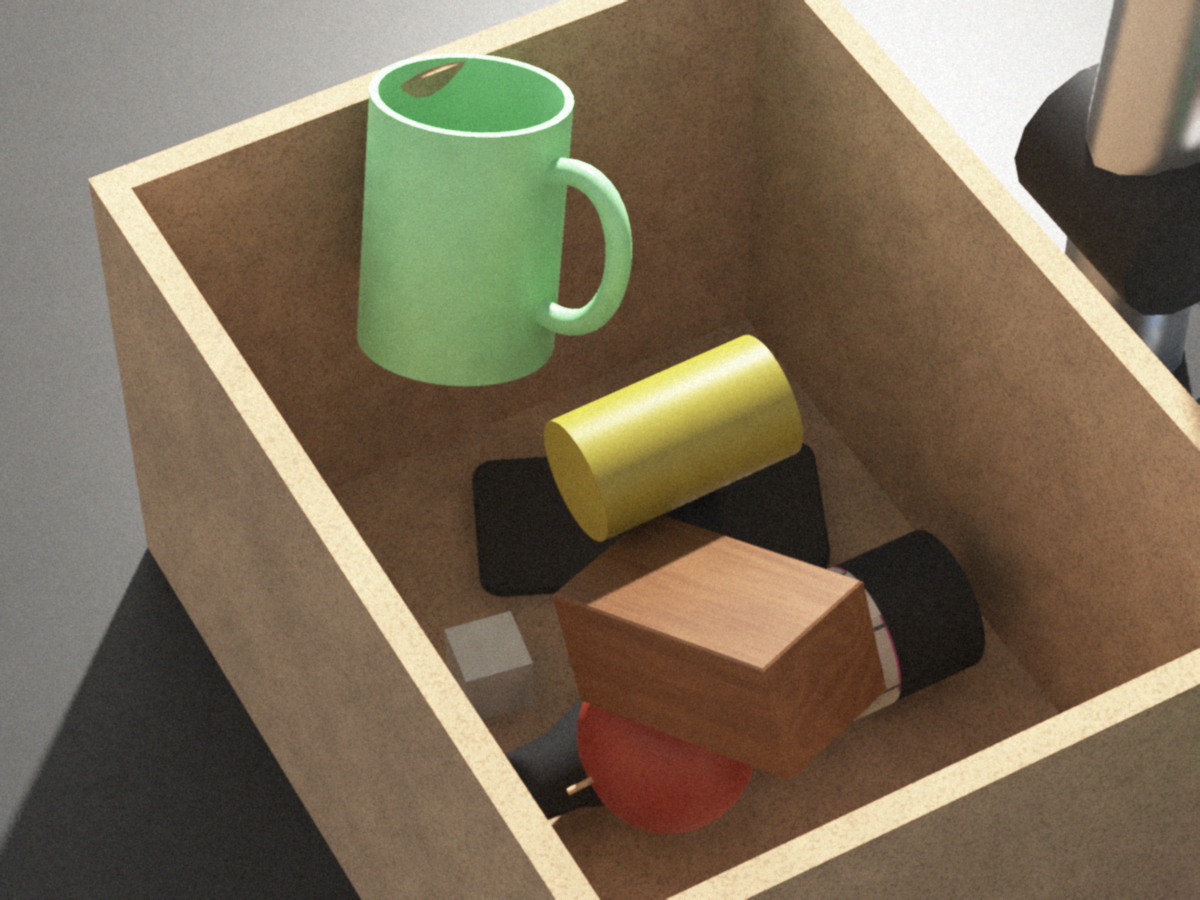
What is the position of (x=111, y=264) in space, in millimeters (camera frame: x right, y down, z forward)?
(-187, -71, 1358)

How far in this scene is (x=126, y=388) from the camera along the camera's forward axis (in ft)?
4.658

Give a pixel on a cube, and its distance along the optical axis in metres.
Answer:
(491, 665), 1.423 metres

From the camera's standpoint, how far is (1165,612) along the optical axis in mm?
1319

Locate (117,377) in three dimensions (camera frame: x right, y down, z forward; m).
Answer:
(-0.214, -0.032, 1.567)

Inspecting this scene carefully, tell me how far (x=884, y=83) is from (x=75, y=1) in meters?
0.519

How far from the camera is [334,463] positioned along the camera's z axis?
150.9 cm

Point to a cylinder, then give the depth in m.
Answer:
(673,437), 1.282 m

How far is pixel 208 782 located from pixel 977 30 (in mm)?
559

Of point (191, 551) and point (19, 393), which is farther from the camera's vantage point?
point (19, 393)

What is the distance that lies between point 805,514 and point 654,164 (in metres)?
0.161

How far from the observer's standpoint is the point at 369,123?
1344 millimetres

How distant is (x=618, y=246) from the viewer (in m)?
1.332

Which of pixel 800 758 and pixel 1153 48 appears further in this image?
pixel 1153 48

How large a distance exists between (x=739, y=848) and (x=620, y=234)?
0.829 ft

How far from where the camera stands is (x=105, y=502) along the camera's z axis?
1.520 metres

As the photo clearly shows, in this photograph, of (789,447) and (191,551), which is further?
(191,551)

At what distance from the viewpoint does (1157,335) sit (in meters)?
1.488

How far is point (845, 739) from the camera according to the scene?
1.433 m
